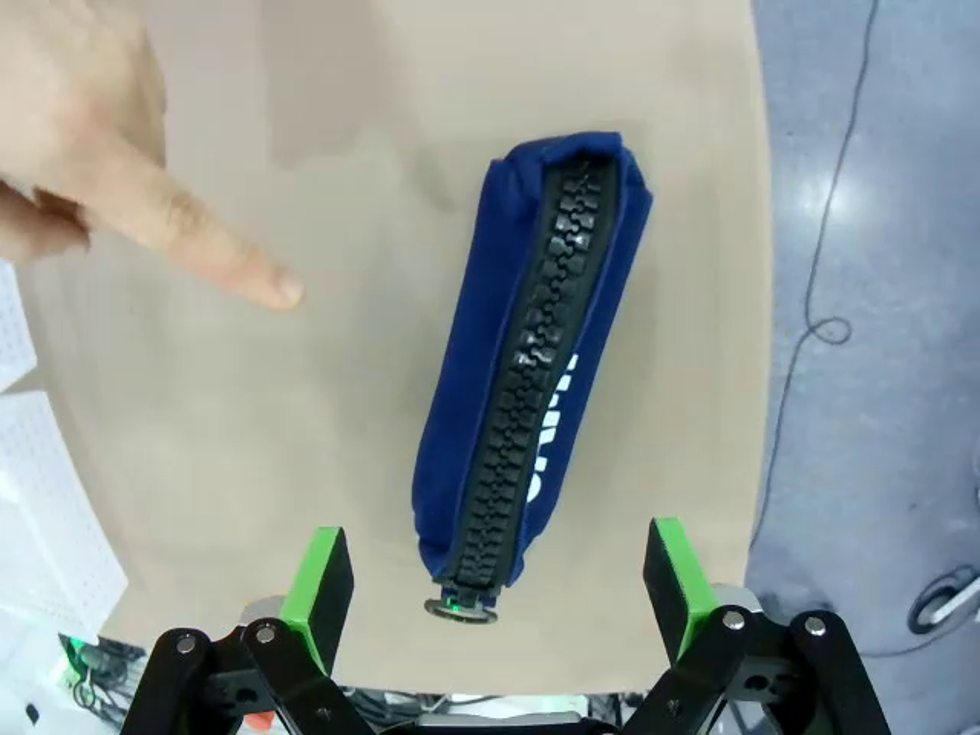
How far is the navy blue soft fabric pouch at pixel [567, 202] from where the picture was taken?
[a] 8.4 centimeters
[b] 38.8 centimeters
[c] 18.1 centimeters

c

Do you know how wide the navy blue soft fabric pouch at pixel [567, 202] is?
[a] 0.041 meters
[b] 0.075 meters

b

